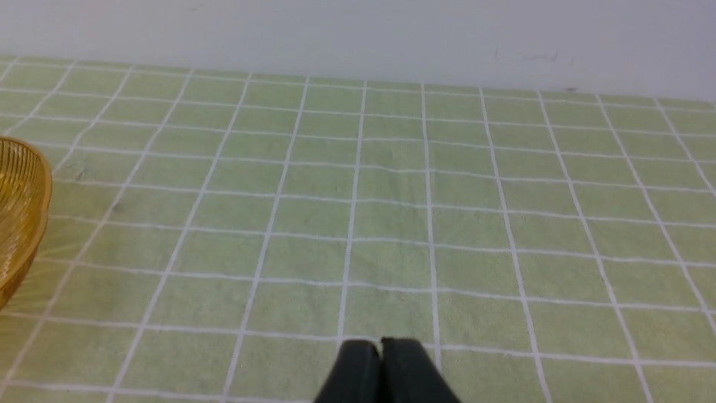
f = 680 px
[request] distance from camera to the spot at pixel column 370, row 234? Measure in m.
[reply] 0.382 m
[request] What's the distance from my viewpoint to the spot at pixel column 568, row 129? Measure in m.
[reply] 0.494 m
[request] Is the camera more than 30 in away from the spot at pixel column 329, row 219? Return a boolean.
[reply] False
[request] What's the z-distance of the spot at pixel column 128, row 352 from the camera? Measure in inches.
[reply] 12.0 in
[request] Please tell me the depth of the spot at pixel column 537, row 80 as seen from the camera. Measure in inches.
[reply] 21.3 in
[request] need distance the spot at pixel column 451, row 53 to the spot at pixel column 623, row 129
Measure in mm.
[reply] 140 mm
